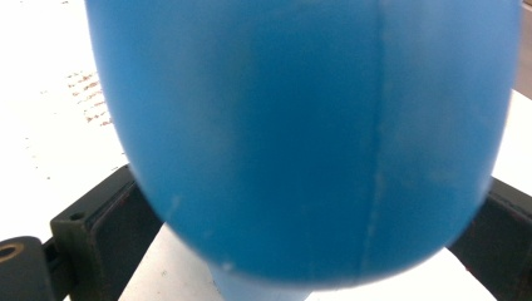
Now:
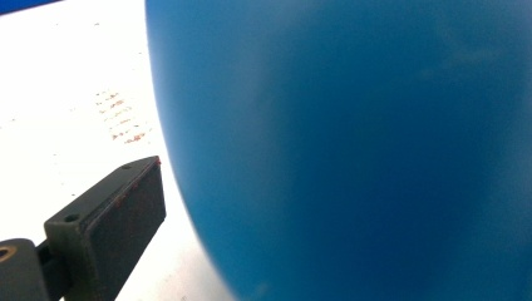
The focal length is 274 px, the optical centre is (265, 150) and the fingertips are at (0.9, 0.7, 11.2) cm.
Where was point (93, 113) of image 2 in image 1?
[65, 96]
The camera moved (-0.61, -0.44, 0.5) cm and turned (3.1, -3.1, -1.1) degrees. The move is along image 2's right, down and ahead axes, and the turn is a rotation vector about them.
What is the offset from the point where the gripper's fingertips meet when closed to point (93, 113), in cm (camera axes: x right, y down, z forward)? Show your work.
In image 1: (65, 96)
Lens distortion: small
Corrected for the turn = (65, 96) rotated by (-3.1, 3.1, 1.1) degrees = (89, 109)
Disparity in x = 89 − 93 = -4 px, too small to triangulate
Estimated depth ≈ 22.6 cm
Right of the camera = (x − centre x) × depth ÷ focal length = (93 − 265) × 22.6 ÷ 274 = -14.2 cm
Down from the camera = (y − centre y) × depth ÷ focal length = (113 − 150) × 22.6 ÷ 274 = -3.1 cm
Offset = (right, down, depth) − fingertips = (-14.2, -3.1, 22.6) − (0.9, 0.7, 11.2) = (-15.1, -3.8, 11.4) cm
If I closed now, would that point be between the fingertips? no
